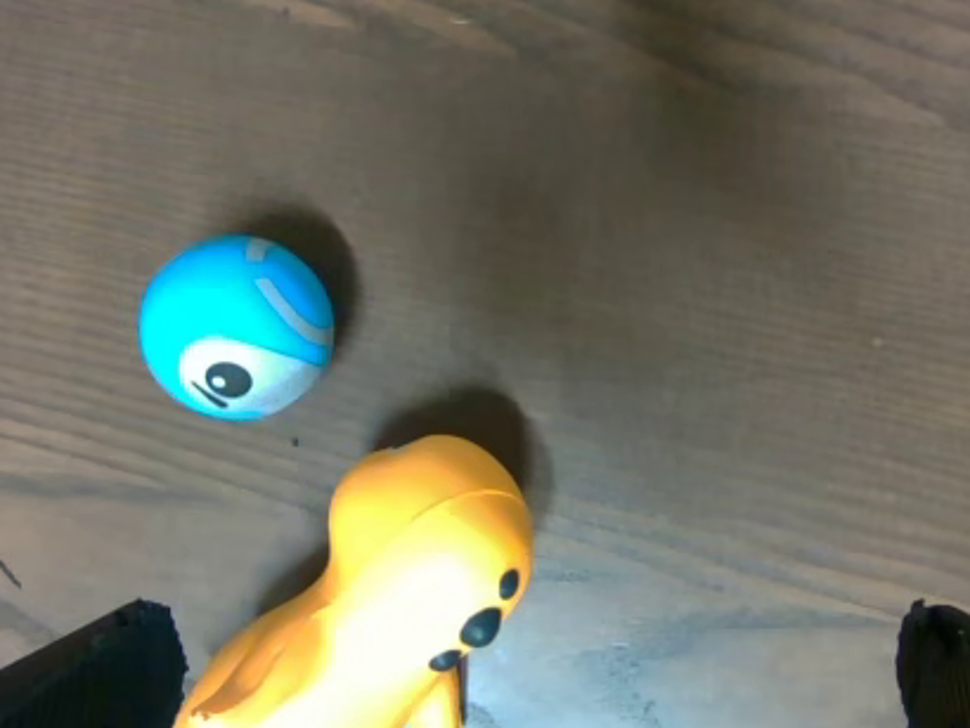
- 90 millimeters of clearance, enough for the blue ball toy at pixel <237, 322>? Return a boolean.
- true
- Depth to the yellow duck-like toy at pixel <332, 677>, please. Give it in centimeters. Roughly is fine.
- about 21 centimeters
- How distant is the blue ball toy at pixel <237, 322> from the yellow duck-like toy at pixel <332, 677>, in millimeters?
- about 104 millimeters
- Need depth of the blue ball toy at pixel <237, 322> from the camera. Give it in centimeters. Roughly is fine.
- about 22 centimeters
